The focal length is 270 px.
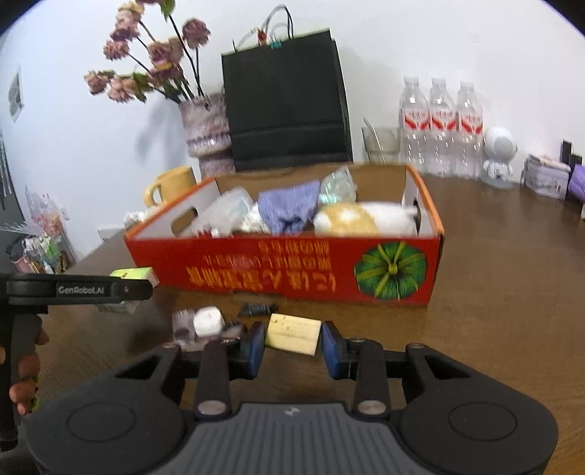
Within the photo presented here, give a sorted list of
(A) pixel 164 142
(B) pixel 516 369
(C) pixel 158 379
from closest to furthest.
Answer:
(C) pixel 158 379 → (B) pixel 516 369 → (A) pixel 164 142

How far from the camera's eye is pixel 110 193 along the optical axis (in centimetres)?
96.0

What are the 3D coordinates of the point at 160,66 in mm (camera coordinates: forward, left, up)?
(403, 277, 409)

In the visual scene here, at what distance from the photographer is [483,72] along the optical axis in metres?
0.378

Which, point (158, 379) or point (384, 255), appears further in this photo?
point (384, 255)

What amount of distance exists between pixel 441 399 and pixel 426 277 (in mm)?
165

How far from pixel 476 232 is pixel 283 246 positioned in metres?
0.279

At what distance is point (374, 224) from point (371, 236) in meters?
0.071

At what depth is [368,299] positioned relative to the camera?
0.756 feet

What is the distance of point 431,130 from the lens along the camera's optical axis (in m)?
0.469

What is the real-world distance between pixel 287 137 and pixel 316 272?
39.9cm

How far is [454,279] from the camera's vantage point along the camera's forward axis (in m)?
0.244

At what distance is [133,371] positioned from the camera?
0.228 feet

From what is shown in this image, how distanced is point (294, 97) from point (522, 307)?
51.6 centimetres

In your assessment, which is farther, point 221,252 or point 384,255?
point 221,252

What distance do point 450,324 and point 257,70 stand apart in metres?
0.563

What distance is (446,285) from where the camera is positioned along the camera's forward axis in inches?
9.40

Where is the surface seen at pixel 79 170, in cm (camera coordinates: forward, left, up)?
(95.7, 103.6, 45.4)

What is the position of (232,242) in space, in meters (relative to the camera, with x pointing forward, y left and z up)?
(0.232, 0.053, 0.018)

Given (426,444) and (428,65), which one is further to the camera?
(428,65)

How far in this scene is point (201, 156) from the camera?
600mm

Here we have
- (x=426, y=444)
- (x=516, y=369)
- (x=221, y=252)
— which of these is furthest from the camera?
(x=221, y=252)

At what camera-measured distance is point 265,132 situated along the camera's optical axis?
52.9 centimetres
